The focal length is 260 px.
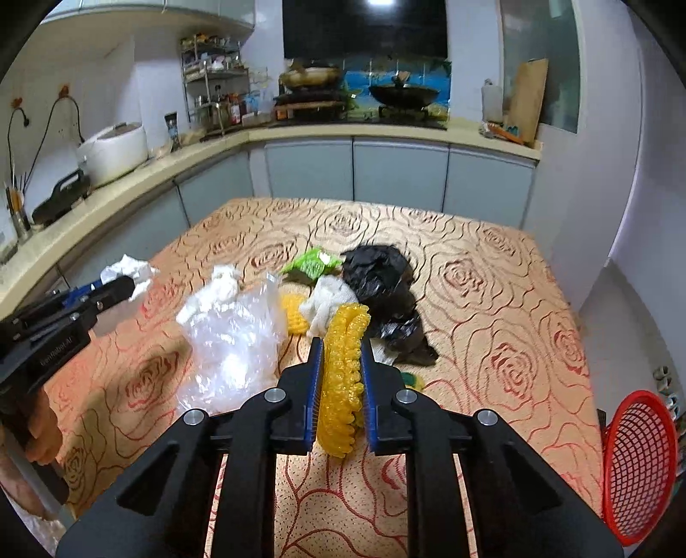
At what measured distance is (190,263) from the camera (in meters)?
0.365

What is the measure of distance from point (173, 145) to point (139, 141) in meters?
0.188

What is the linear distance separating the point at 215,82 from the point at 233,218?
110.8 cm

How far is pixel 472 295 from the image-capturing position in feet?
0.940

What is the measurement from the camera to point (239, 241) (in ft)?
1.325

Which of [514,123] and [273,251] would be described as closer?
[273,251]

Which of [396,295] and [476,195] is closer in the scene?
[396,295]

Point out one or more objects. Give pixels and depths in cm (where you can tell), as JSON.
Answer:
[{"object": "black bag", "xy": [381, 275], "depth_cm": 22.0}, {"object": "yellow foam net", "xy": [343, 369]}, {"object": "red mesh basket", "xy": [639, 464]}, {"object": "clear plastic bag", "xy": [233, 344]}]

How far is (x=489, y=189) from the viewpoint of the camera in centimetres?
87.9

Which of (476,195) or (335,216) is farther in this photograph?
(476,195)

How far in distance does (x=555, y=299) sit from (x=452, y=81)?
1.377 metres

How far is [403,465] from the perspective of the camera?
0.497ft

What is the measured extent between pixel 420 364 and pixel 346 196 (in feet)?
3.000

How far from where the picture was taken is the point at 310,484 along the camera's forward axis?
5.64 inches

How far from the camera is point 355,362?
105mm

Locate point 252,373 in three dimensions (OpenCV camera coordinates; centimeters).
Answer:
(-6.0, 6.2, 16.5)

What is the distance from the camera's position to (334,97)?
916mm

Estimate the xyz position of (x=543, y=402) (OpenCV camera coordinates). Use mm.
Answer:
(185, 110, 169)
